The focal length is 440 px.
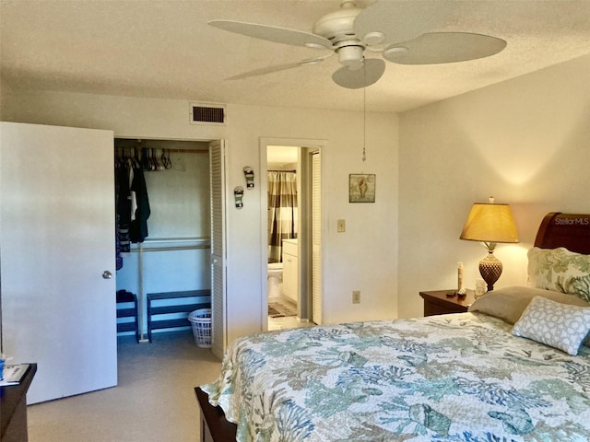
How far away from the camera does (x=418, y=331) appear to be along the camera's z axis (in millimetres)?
2316

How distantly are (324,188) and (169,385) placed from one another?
2281mm

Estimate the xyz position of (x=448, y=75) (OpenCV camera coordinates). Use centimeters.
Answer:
(111, -105, 318)

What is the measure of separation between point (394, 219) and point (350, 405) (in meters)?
3.44

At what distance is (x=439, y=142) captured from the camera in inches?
160

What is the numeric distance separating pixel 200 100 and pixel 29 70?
52.3 inches

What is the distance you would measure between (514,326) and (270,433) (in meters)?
1.45

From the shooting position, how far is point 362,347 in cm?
203

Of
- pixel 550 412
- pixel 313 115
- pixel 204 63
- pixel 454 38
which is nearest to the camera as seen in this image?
pixel 550 412

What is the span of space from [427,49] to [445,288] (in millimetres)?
2656

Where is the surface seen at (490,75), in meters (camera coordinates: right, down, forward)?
(1.40, -1.05, 3.15)

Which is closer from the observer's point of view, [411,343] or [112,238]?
[411,343]

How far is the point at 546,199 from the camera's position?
2986 millimetres

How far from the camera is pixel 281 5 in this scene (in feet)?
6.45

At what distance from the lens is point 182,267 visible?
5004 mm

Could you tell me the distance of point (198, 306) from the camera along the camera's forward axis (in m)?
4.90

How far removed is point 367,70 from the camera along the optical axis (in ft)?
6.97

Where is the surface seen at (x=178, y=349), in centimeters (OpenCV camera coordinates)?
(-114, 126, 432)

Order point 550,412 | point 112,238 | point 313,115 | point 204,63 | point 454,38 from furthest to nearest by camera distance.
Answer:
1. point 313,115
2. point 112,238
3. point 204,63
4. point 454,38
5. point 550,412

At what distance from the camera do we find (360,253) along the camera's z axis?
4.59m

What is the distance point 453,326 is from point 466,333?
142mm

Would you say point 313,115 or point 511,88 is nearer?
point 511,88

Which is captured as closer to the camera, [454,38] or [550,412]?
[550,412]
